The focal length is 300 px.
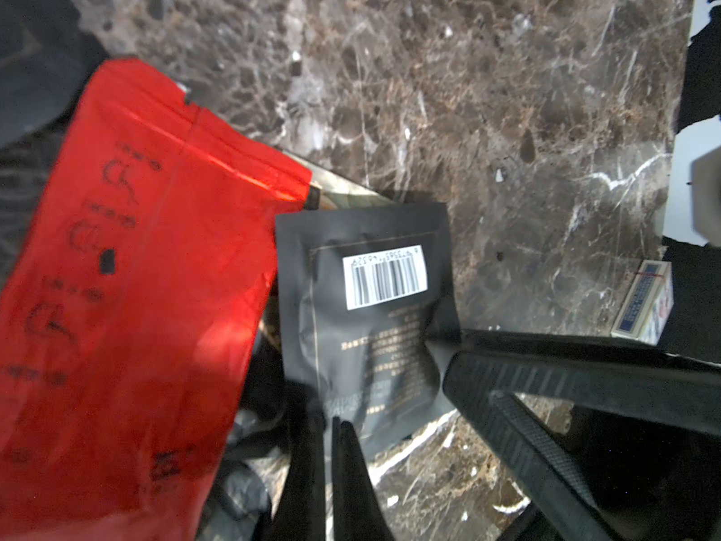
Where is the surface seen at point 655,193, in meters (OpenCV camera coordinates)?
(0.291, -0.072, 0.323)

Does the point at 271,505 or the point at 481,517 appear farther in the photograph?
the point at 481,517

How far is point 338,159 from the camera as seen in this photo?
4.07 inches

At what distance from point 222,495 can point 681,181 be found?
56.1 centimetres

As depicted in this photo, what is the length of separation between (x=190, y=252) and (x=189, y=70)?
44mm

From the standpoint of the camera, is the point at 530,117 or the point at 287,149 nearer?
the point at 287,149

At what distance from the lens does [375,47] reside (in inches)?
4.15

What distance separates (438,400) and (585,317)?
197 mm

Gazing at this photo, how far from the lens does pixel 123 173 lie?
0.198ft

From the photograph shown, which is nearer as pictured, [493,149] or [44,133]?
[44,133]

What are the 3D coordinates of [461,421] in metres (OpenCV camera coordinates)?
(0.054, 0.077, 0.173)

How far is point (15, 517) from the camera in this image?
0.178 feet

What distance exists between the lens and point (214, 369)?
73mm

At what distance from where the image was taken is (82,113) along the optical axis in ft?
0.183

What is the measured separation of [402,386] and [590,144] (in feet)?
0.705

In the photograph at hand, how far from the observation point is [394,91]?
11.3 cm

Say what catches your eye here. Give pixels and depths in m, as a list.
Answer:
- red tea bag (122, 304): 0.062 m
- small white-and-red card box (644, 304): 0.300 m
- black tea bag (366, 304): 0.099 m

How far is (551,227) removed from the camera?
0.202m
